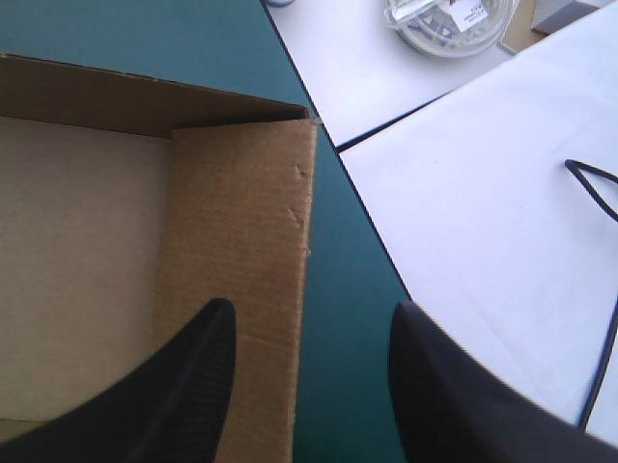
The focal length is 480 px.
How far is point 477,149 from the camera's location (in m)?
0.42

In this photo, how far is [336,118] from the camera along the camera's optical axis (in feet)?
1.43

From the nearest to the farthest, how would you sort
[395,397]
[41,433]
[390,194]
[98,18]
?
[41,433], [395,397], [98,18], [390,194]

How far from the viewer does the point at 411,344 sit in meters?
0.10

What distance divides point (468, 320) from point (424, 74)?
230 mm

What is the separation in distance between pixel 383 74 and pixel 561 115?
0.16 metres

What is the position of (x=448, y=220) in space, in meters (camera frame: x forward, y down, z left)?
(0.409, 0.010, -0.120)

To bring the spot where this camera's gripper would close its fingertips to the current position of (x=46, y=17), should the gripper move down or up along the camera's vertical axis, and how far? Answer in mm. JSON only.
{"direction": "up", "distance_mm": 148}

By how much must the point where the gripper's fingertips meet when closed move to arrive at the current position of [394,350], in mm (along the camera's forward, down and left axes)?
(-8, 2, -19)

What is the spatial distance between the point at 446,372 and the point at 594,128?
0.44m

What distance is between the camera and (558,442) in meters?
0.07

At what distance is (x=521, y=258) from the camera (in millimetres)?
417

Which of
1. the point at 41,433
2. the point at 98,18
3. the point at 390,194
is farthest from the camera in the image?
the point at 390,194

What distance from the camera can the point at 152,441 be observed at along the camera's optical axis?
63 millimetres

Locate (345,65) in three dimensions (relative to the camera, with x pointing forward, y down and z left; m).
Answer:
(0.440, -0.133, -0.034)

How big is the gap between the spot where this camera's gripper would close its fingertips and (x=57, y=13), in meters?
0.27

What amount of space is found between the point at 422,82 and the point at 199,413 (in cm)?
42.0

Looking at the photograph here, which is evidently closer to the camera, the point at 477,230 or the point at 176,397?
the point at 176,397

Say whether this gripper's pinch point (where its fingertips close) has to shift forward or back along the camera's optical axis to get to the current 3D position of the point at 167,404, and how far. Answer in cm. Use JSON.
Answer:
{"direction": "back", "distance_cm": 4.9}

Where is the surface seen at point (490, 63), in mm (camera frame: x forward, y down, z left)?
(477, -145, -181)

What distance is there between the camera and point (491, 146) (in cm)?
42.2

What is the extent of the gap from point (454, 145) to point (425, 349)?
0.35 metres

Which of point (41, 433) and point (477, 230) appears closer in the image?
point (41, 433)

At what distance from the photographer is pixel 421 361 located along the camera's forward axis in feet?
0.31

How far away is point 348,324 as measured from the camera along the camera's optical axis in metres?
0.32

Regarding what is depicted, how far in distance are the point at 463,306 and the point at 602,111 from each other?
223mm

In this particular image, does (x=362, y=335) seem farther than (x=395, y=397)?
Yes
